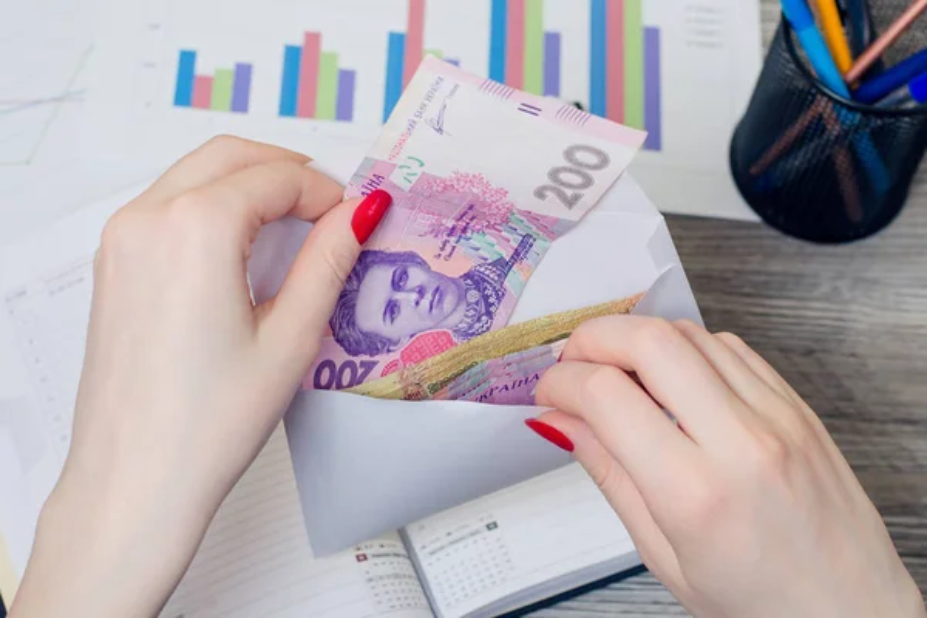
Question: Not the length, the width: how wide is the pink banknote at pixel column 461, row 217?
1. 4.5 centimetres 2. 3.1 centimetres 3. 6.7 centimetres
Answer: 3

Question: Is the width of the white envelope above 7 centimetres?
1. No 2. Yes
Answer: 2

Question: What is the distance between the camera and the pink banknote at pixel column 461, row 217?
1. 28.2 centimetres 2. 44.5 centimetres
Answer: 2

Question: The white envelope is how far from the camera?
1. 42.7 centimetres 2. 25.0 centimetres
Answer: 1

